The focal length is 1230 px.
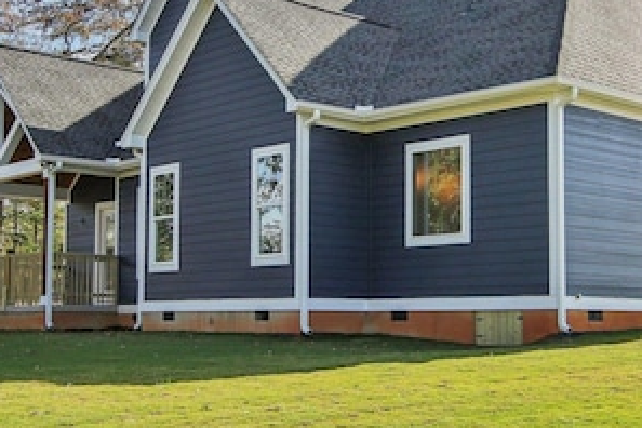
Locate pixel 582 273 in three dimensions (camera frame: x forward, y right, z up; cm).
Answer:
(1672, 358, -82)

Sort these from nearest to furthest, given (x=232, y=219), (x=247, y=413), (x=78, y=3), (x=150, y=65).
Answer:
(x=247, y=413) → (x=232, y=219) → (x=150, y=65) → (x=78, y=3)

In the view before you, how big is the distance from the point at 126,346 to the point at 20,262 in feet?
28.4

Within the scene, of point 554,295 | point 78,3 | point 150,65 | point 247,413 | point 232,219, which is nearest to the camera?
point 247,413

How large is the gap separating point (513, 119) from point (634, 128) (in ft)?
6.74

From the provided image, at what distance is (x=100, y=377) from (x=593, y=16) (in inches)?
395

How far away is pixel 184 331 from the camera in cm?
2086

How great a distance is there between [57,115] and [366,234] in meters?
8.65

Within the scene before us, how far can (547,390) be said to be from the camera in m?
10.8

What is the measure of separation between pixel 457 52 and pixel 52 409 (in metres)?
10.5

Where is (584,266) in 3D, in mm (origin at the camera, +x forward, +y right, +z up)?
(16764, 3623, -729)

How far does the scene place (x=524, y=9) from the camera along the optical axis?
19.1 meters

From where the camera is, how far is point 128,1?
4031cm

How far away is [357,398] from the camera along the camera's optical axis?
35.0 ft

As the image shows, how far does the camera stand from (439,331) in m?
17.9

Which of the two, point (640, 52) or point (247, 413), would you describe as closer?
point (247, 413)

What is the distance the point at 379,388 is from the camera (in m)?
11.4

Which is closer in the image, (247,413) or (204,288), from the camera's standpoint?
(247,413)

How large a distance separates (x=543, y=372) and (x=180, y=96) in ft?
35.5

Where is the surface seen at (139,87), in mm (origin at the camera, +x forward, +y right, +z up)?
(27659, -4060, 2839)

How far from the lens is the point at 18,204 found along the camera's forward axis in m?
44.5

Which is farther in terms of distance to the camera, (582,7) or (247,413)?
(582,7)

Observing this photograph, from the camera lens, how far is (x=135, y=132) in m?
22.0
